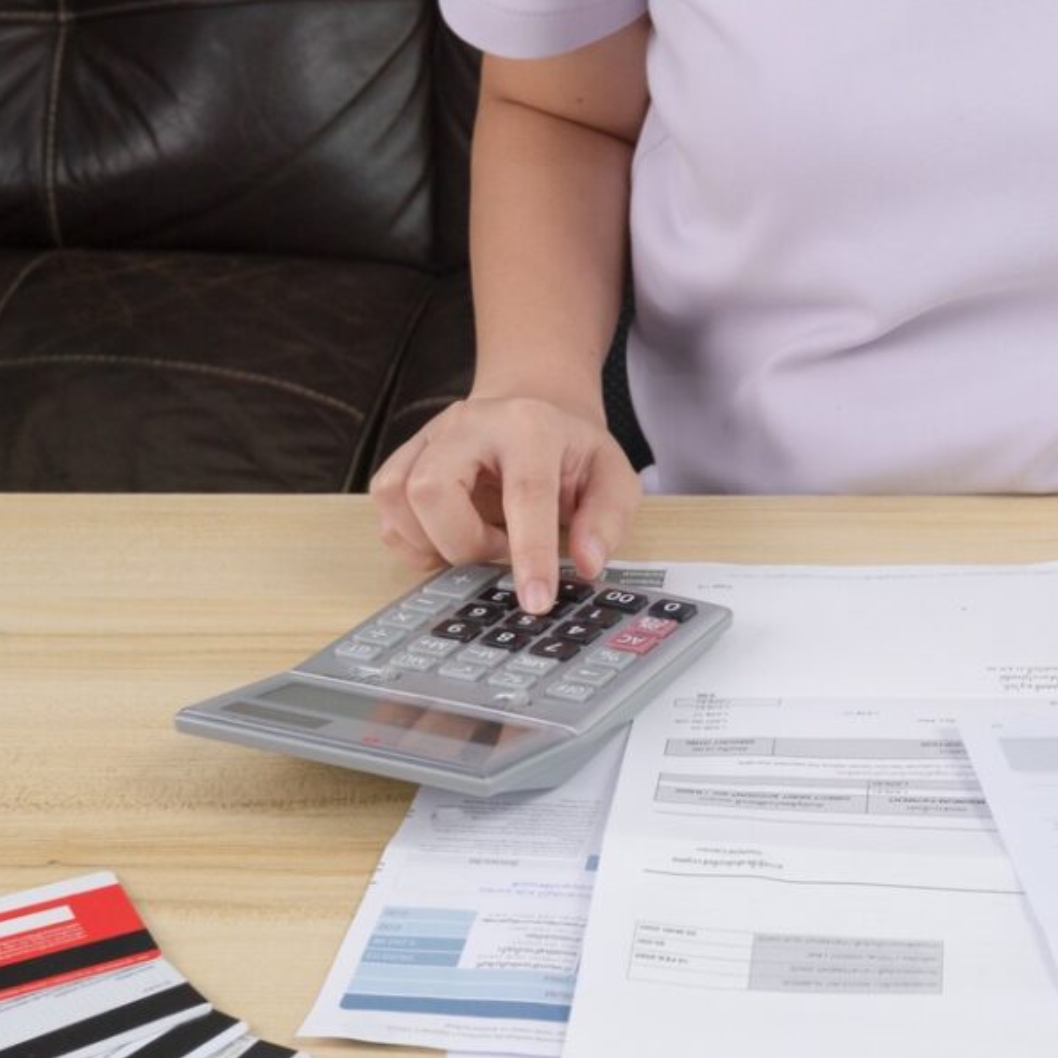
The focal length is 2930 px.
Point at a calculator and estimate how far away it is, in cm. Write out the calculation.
Pixel: (469, 681)
Opposite edges: (178, 729), (720, 634)
Apparent size = √((720 − 178)² + (729 − 634)²) = 550 px
Actual size ≈ 18.0 cm
Depth = focal length × actual size ÷ apparent size = 2930 × 18.0 ÷ 550 = 95.9 cm
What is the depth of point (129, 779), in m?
0.947
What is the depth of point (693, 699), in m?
0.984
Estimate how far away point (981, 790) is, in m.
0.927
